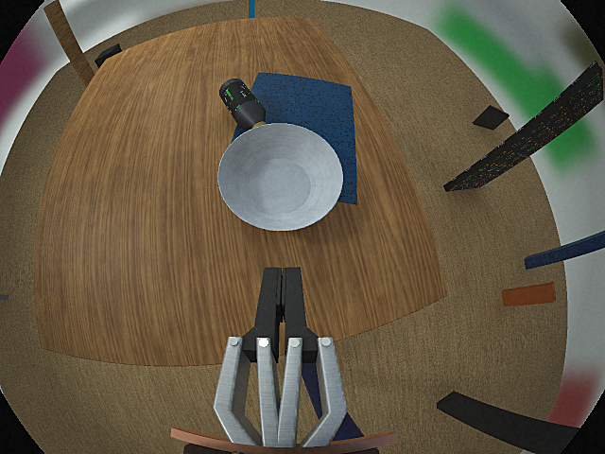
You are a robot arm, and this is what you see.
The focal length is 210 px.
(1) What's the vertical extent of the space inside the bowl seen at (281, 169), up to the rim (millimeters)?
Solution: 48
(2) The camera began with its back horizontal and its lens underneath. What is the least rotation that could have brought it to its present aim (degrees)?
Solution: 18
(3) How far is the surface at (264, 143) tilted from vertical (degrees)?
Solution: 41
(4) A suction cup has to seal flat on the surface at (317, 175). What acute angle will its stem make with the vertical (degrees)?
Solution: 45
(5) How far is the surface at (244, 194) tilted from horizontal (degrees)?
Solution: 44
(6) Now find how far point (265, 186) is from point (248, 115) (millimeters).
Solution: 130
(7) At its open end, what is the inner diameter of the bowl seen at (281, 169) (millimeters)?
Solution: 182
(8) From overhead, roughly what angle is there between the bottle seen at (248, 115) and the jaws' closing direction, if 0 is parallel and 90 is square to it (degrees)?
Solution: 60
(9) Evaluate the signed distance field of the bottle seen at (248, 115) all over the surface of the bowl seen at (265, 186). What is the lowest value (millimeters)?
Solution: 6
